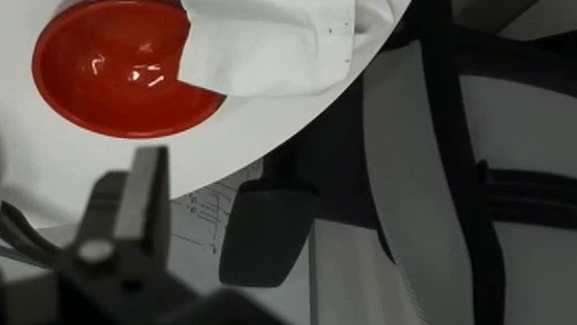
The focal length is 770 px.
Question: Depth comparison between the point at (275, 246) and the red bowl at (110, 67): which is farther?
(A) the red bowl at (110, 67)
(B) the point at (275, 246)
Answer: (B) the point at (275, 246)

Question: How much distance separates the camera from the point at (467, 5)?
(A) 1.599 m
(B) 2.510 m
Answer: (A) 1.599 m

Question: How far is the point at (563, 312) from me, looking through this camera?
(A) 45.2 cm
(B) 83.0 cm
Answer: (B) 83.0 cm

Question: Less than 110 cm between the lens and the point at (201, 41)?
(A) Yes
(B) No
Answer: (A) Yes

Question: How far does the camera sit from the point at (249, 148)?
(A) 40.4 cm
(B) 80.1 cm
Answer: (B) 80.1 cm

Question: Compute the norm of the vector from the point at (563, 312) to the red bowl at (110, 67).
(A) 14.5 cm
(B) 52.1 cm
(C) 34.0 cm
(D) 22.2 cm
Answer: (B) 52.1 cm

